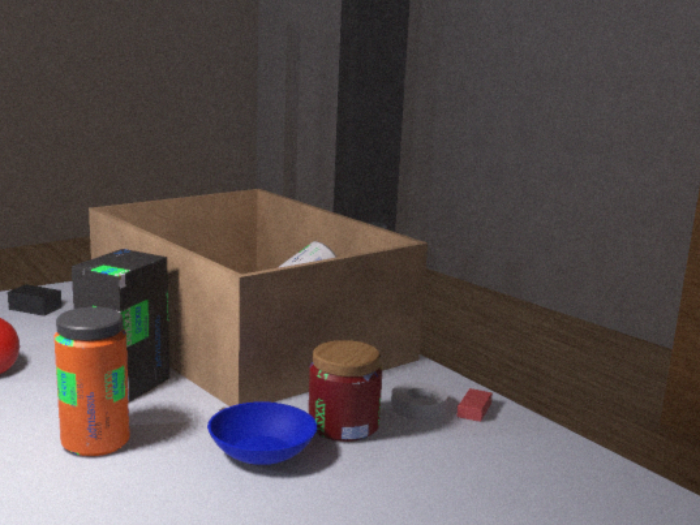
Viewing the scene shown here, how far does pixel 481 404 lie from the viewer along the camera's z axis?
110.7 cm

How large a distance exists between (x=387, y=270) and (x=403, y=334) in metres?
0.103

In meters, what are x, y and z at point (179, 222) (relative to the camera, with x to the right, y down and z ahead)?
(-0.267, -0.063, 1.430)

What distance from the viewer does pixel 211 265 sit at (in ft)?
3.568

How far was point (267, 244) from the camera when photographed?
1.512 meters

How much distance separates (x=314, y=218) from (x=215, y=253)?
19.3 cm

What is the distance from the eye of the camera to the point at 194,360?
115.6 cm

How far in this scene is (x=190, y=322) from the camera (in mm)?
1149

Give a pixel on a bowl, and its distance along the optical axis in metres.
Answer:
(262, 431), 1.030 metres

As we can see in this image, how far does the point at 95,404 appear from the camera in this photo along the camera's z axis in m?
0.950

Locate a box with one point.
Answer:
(34,300)

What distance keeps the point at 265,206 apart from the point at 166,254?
1.156 ft

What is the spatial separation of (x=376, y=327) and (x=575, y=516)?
39.6 cm

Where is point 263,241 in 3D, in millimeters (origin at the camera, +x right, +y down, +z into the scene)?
(-143, -34, 1520)

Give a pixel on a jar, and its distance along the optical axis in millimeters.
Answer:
(346, 390), 1007 millimeters

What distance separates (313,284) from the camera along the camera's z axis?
3.669 feet

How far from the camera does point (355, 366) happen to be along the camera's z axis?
100.4 centimetres
